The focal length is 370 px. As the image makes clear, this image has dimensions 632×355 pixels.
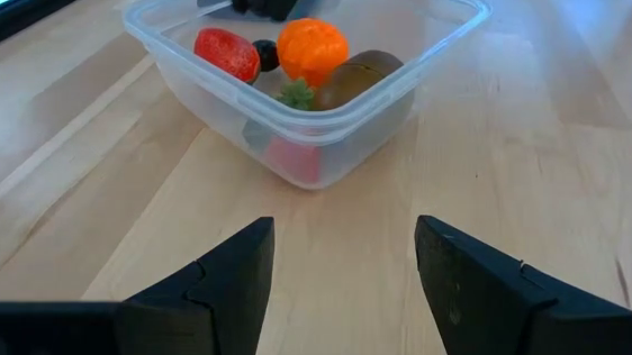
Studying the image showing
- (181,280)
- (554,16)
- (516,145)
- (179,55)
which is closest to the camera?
(181,280)

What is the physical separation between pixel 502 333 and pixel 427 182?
0.156 meters

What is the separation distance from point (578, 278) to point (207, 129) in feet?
0.739

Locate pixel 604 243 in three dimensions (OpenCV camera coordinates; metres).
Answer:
(0.146, 0.033, 0.186)

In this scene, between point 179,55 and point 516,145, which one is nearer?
point 179,55

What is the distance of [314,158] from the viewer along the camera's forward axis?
178 mm

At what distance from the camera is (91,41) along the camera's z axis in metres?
0.335

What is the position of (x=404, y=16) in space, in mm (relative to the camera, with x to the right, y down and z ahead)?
(62, -114, 255)

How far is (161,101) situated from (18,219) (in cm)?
11.9

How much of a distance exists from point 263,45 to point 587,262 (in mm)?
239

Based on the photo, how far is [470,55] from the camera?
0.314 m

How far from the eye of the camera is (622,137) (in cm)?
24.2

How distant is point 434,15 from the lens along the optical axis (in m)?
0.237

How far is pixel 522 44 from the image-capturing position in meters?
0.329

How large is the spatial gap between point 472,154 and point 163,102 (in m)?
0.220

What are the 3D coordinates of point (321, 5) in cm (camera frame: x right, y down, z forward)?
(0.4, -14.3, 29.9)

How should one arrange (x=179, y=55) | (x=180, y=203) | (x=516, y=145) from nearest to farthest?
(x=179, y=55) < (x=180, y=203) < (x=516, y=145)

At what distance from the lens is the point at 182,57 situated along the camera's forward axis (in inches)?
6.84

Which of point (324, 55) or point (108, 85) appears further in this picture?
point (108, 85)

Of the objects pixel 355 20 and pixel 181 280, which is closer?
pixel 181 280

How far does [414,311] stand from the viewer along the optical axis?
0.529ft

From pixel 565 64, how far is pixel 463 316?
0.315 meters

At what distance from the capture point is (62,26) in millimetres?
355
